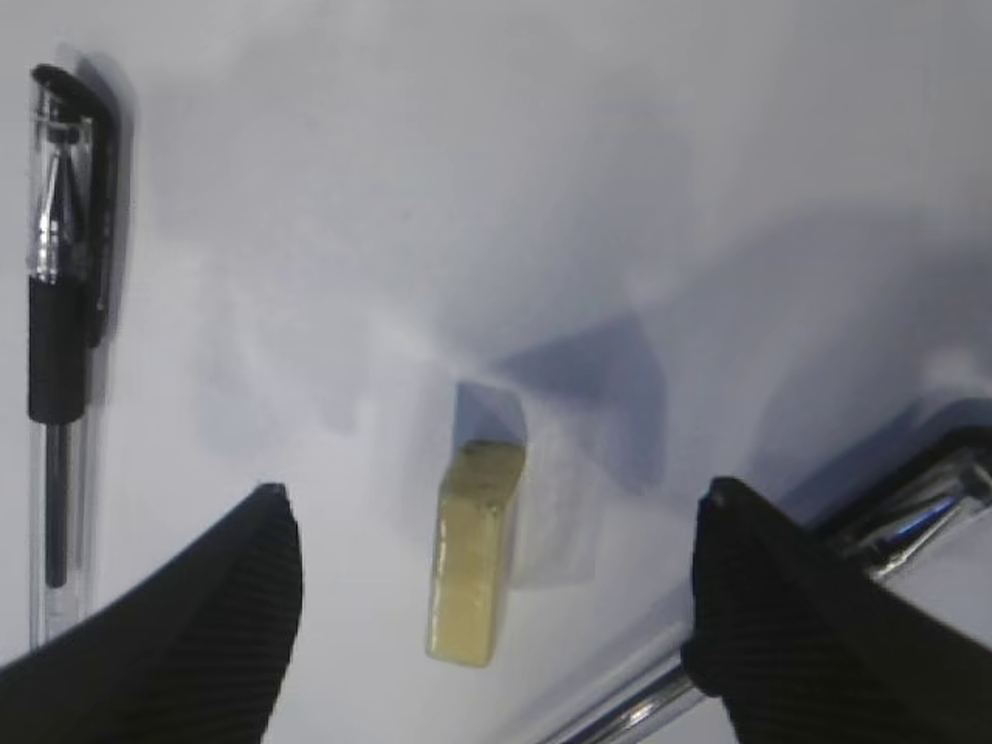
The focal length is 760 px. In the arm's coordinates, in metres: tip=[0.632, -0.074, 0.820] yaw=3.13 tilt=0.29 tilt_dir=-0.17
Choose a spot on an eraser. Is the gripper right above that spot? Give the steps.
Eraser: pixel (470, 566)
Where the gripper would land: (496, 492)
Error right in the image: about -0.004 m
Error up in the image: about -0.012 m
Image right, in the arm's axes = (cos(yaw), sin(yaw)) = (cos(3.13), sin(3.13)) = (-1.000, 0.012)
Image up, in the arm's axes = (-sin(yaw), cos(yaw)) = (-0.012, -1.000)
Move = error right * image right + error up * image up = -0.004 * (-1.000, 0.012) + (-0.012) * (-0.012, -1.000) = (0.004, 0.012) m
Target = tip + move = (0.632, -0.074) + (0.004, 0.012) = (0.636, -0.062) m
Length of the move = sqrt(0.004^2 + 0.012^2) = 0.013 m
Lined up (within 0.02 m)? 0.013 < 0.02, so yes
